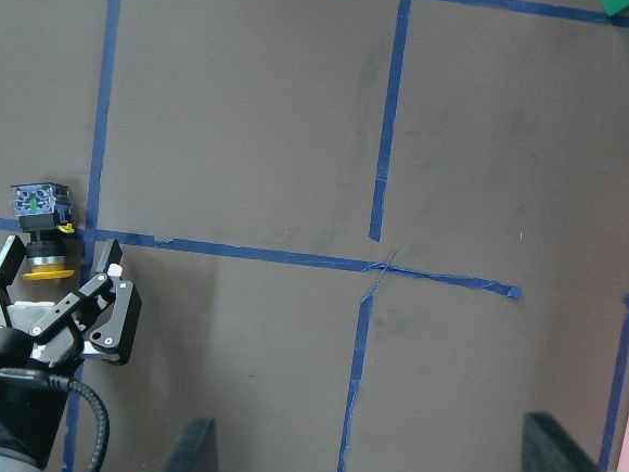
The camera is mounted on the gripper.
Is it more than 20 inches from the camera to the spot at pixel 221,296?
No
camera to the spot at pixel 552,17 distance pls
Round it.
17 inches
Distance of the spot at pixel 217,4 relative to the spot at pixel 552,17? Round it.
11 inches
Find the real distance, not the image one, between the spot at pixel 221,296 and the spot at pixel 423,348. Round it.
7 inches
